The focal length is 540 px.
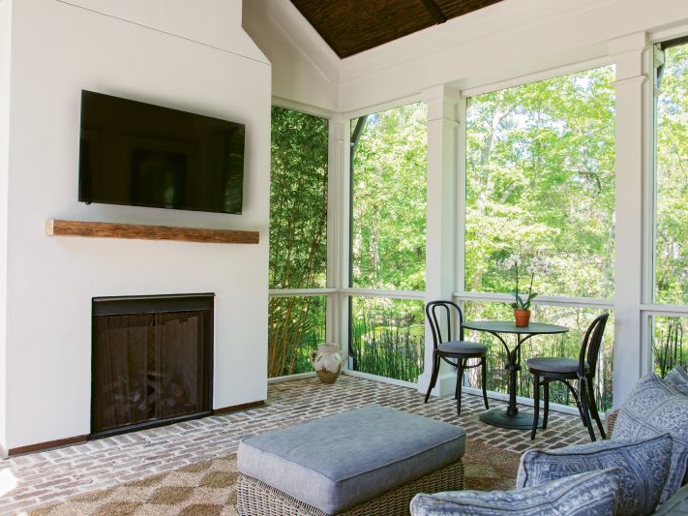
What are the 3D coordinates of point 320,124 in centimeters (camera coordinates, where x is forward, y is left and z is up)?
(614, 26, 152)

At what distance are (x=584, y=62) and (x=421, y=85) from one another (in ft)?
4.95

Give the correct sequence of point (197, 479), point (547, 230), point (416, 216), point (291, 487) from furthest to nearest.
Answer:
point (416, 216)
point (547, 230)
point (197, 479)
point (291, 487)

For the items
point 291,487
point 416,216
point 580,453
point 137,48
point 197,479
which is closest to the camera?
point 580,453

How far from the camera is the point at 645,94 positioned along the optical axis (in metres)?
4.01

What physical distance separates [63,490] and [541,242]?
13.0 ft

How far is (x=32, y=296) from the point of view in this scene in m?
3.45

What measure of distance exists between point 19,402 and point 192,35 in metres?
2.91

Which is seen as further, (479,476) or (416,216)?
(416,216)

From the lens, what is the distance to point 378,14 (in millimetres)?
5293

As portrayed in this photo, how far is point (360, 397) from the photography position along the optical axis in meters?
4.96

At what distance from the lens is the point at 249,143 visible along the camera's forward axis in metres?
4.64

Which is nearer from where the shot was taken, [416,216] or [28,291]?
[28,291]

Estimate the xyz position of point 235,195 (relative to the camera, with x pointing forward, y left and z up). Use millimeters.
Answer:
(4481, 899, 522)

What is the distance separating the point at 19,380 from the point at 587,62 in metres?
4.82

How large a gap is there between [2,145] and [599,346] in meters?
4.31

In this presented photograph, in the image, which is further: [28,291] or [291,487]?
[28,291]

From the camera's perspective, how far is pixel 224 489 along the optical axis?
2881mm

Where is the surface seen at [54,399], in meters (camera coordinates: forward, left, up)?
(3.53, 1.89, -0.92)

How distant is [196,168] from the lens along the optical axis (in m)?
4.21

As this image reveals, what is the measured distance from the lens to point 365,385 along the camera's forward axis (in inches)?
215

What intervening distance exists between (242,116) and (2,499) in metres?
3.17

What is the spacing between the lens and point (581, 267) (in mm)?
4471
